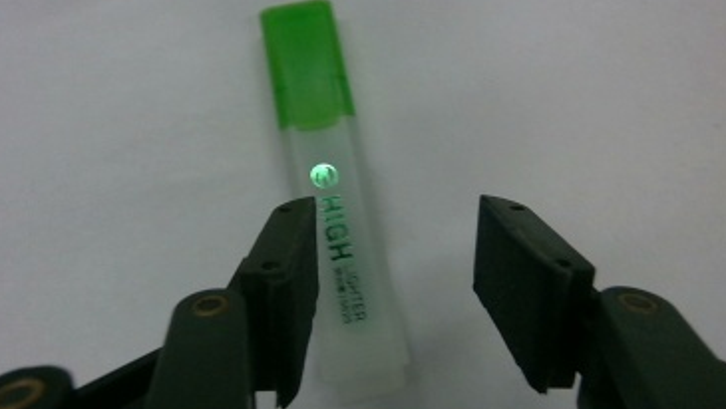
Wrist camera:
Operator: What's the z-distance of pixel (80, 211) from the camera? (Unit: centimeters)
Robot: approximately 14.3 centimeters
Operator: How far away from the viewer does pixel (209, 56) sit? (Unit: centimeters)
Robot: approximately 15.0 centimeters
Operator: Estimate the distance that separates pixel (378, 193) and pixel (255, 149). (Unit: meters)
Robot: approximately 0.045 meters
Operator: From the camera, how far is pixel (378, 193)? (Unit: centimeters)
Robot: approximately 14.7 centimeters
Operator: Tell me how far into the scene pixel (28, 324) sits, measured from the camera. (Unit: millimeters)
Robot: approximately 139 millimeters
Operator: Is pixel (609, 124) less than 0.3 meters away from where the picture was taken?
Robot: yes
